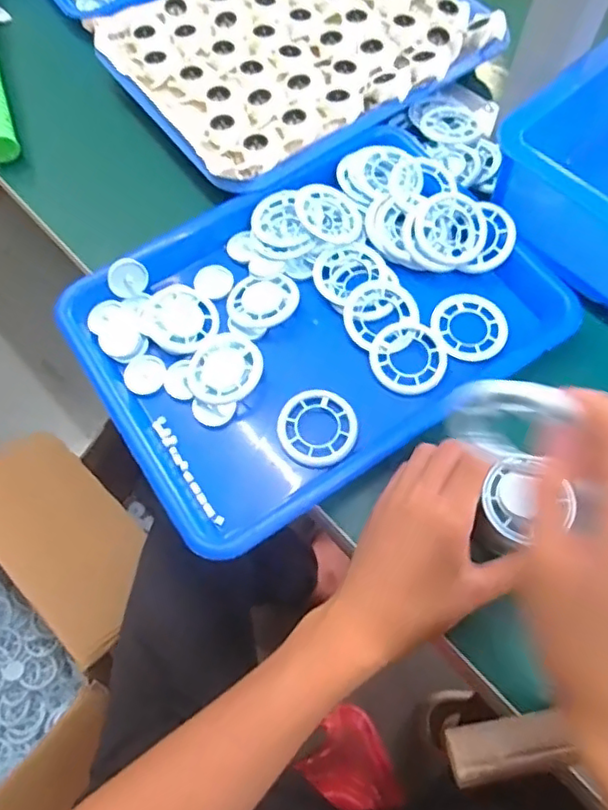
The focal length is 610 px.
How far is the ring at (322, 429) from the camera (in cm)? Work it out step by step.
Opposite edges: (276, 429), (358, 429)
Actual size ≈ 6.0 cm
Apparent size = 358 - 276 = 82 px
Distance from the camera = focal length · actual size / apparent size = 610 · 6.0 / 82 = 44.6 cm
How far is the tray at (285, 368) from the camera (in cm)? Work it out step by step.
Opposite edges: (152, 490), (561, 281)
Actual size ≈ 35.4 cm
Apparent size = √((561 - 152)² + (490 - 281)²) = 459 px
Distance from the camera = focal length · actual size / apparent size = 610 · 35.4 / 459 = 47.0 cm
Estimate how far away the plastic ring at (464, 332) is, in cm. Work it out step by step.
Opposite edges: (430, 327), (508, 327)
Actual size ≈ 6.0 cm
Apparent size = 508 - 430 = 78 px
Distance from the camera = focal length · actual size / apparent size = 610 · 6.0 / 78 = 46.9 cm
